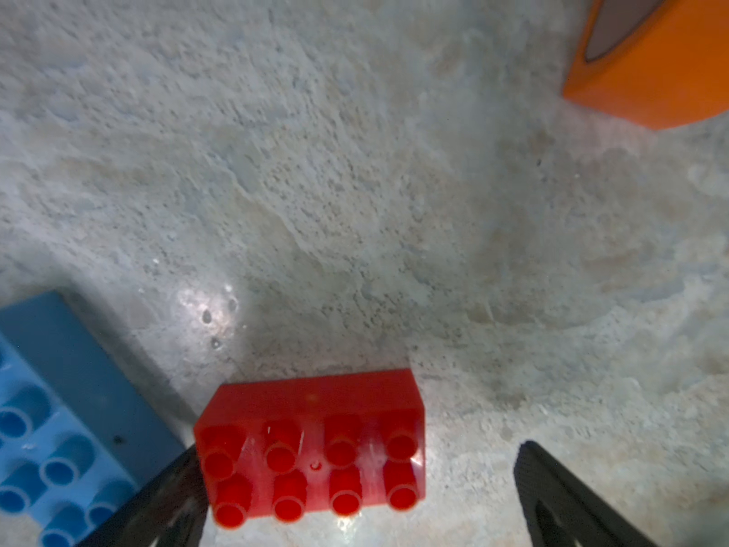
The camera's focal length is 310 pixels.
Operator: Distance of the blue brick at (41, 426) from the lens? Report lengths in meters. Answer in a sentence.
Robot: The blue brick at (41, 426) lies at roughly 0.081m from the camera.
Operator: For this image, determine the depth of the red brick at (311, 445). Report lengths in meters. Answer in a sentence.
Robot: From the look of it, the red brick at (311, 445) is 0.086m from the camera.
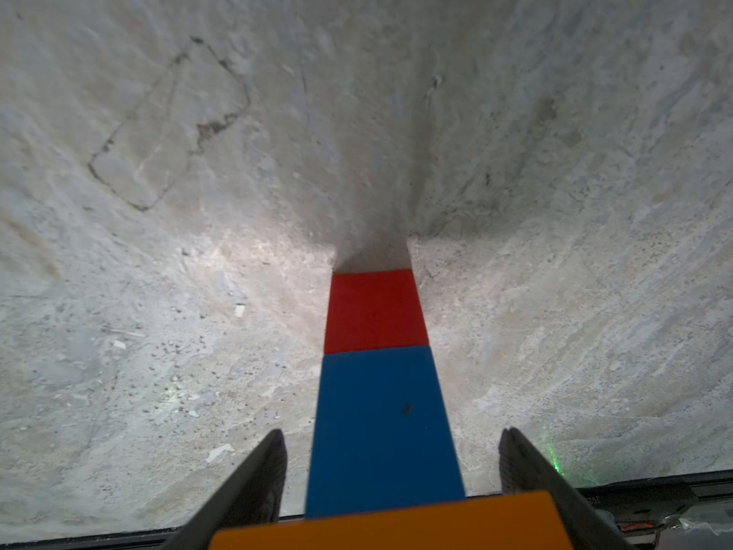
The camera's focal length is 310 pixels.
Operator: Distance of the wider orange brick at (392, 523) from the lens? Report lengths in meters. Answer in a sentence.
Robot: The wider orange brick at (392, 523) lies at roughly 0.056m from the camera.
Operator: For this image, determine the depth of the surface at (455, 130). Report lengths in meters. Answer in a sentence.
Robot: From the look of it, the surface at (455, 130) is 0.096m from the camera.
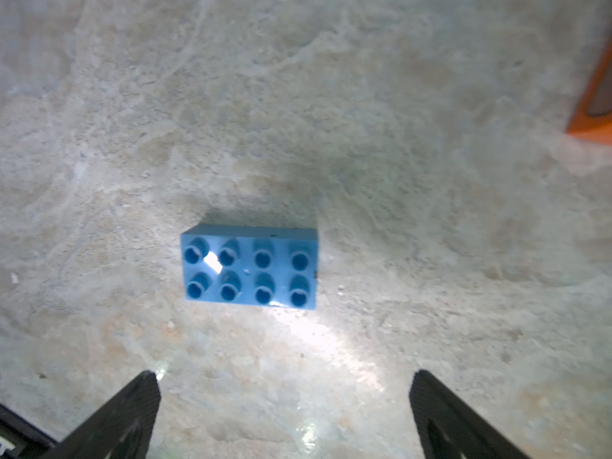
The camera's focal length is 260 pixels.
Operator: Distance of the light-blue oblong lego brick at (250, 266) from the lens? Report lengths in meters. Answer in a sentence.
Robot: The light-blue oblong lego brick at (250, 266) lies at roughly 0.116m from the camera.
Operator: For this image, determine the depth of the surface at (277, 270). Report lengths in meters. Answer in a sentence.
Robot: From the look of it, the surface at (277, 270) is 0.117m from the camera.
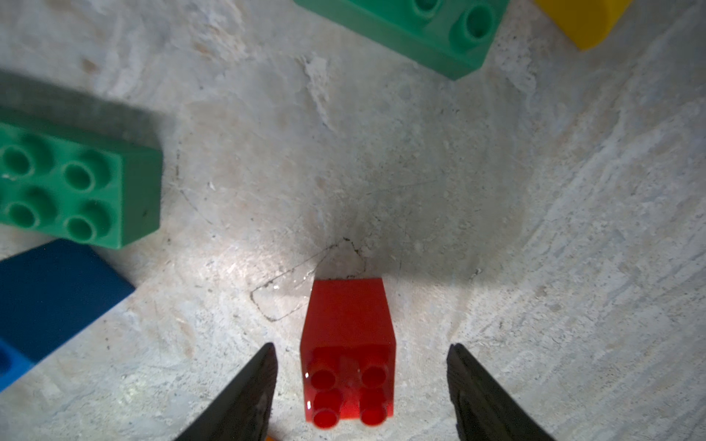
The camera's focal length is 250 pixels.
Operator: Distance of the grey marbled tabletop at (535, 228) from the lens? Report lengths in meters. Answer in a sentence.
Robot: The grey marbled tabletop at (535, 228) lies at roughly 0.115m from the camera.
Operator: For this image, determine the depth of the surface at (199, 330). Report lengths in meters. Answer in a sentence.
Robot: From the look of it, the surface at (199, 330) is 0.120m from the camera.
